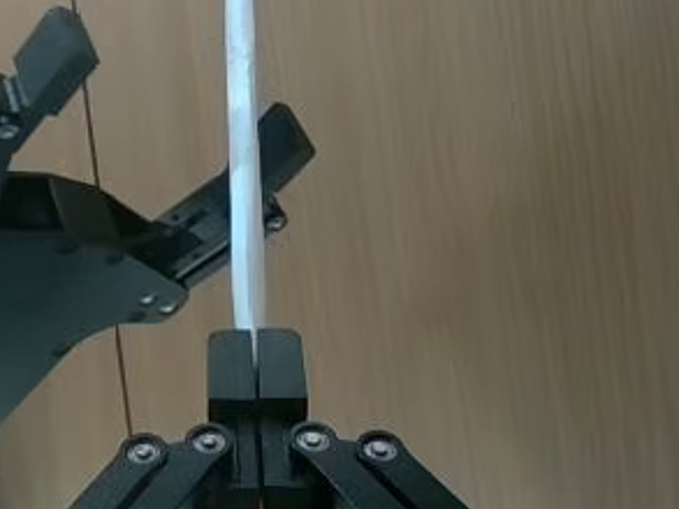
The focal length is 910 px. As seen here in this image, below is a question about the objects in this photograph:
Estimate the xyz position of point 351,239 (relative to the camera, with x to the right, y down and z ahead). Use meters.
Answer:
(0.006, -0.011, 0.611)

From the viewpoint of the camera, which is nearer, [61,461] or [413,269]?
[413,269]

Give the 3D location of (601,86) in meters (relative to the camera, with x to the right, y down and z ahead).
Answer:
(0.135, -0.089, 0.495)

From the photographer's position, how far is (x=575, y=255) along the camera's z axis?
0.524m

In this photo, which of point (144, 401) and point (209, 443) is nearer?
point (209, 443)

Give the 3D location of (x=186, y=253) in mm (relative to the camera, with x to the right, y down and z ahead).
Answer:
(-45, 0, 265)

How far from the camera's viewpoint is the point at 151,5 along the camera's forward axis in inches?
26.57

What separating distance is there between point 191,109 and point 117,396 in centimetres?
27.6

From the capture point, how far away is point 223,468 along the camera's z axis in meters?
0.152

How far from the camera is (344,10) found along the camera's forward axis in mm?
577

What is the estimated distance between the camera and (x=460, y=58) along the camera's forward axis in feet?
1.766

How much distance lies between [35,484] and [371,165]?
1.734 feet

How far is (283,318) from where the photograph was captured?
26.02 inches

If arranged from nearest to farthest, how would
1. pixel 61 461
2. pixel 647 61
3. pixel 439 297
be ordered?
1. pixel 647 61
2. pixel 439 297
3. pixel 61 461

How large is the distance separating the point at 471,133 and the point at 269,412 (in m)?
0.403

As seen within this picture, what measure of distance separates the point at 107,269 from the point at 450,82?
1.116 ft

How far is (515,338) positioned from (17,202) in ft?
1.244

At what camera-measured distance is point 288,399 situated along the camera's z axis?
162mm

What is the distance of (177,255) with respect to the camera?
0.265 m

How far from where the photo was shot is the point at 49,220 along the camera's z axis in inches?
9.25

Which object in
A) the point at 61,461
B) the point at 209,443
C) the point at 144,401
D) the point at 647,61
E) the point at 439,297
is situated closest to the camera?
the point at 209,443

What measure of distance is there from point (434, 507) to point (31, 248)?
0.428ft

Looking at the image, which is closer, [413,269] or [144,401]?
[413,269]
